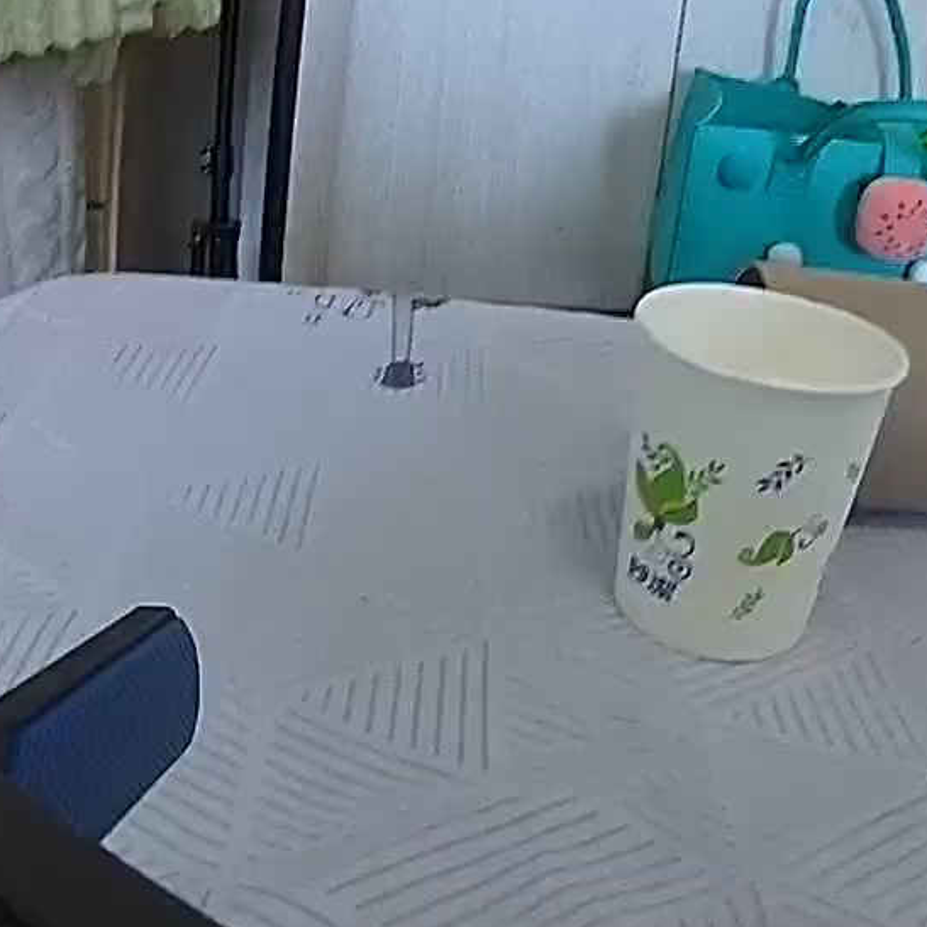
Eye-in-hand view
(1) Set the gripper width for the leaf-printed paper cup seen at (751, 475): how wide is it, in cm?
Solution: 5.6 cm
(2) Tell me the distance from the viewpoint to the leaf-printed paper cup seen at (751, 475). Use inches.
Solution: 11.2 in
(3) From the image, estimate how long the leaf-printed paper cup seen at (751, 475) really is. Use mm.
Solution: 97 mm
